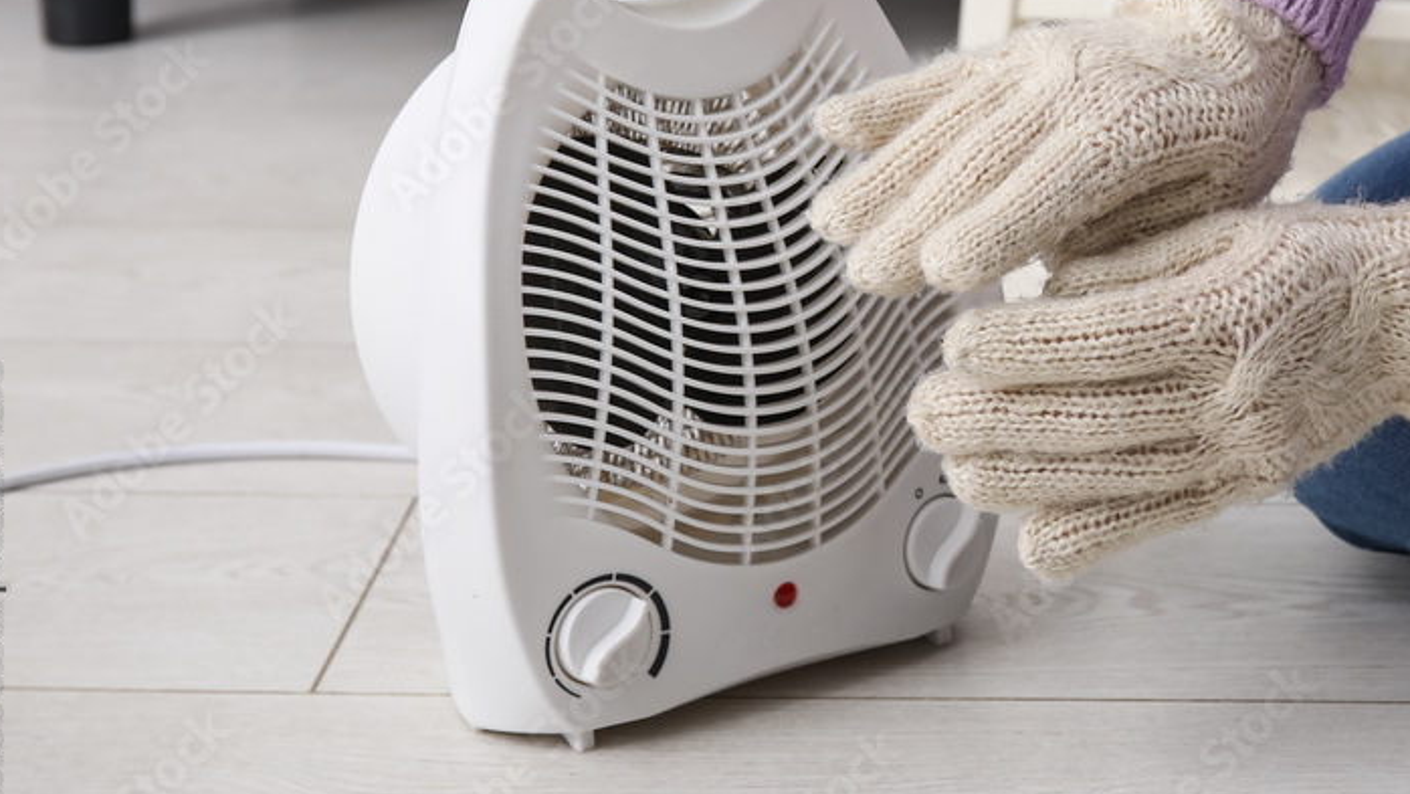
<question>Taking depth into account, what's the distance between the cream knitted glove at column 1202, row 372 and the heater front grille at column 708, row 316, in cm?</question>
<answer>17.3 cm</answer>
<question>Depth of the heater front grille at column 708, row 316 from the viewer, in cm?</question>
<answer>89.8 cm</answer>
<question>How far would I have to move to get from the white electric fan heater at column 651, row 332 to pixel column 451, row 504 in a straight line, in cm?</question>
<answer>8.1 cm</answer>
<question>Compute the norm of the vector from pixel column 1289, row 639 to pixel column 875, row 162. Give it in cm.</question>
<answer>27.5 cm</answer>
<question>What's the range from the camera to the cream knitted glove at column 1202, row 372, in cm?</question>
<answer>81.3 cm</answer>
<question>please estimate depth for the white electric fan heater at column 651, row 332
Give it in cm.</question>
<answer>88.3 cm</answer>
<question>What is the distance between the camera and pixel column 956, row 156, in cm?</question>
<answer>81.9 cm</answer>
